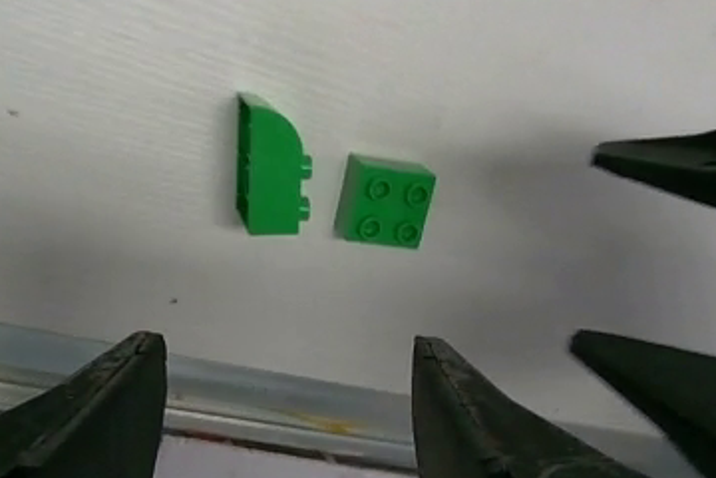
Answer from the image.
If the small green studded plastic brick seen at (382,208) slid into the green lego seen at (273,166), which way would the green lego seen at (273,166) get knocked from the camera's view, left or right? left
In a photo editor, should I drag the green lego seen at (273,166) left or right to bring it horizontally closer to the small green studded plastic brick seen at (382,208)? right
